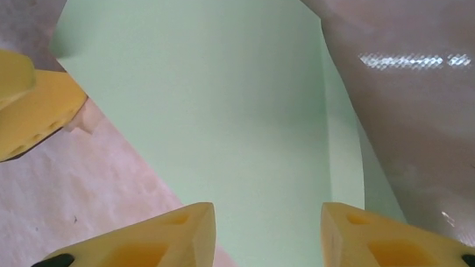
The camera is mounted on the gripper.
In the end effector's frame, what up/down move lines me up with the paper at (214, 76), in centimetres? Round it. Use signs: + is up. 2
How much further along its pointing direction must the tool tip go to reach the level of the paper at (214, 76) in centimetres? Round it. 5
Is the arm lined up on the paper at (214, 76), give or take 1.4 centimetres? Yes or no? No.
